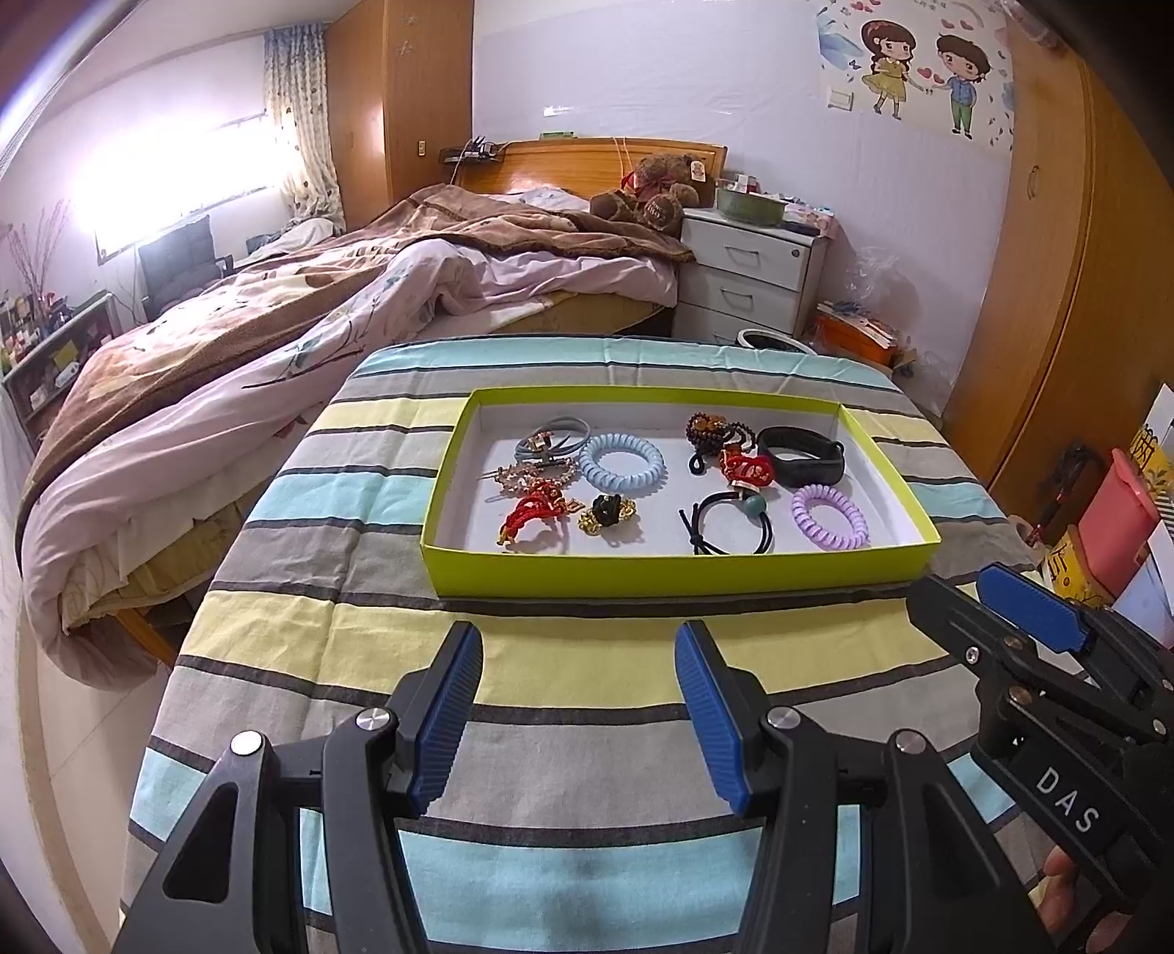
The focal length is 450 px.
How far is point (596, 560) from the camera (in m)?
0.189
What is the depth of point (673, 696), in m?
0.177
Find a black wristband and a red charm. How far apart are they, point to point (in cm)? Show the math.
Black wristband: at (825, 465), depth: about 26.4 cm
Red charm: at (748, 472), depth: about 26.9 cm
Offset in the image plane: about 5.6 cm
Depth offset = 26.9 - 26.4 = 0.5 cm
Total distance = sqrt(offset in the image plane^2 + depth offset^2) = sqrt(5.6^2 + 0.5^2) = 5.6 cm
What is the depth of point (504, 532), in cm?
22.4
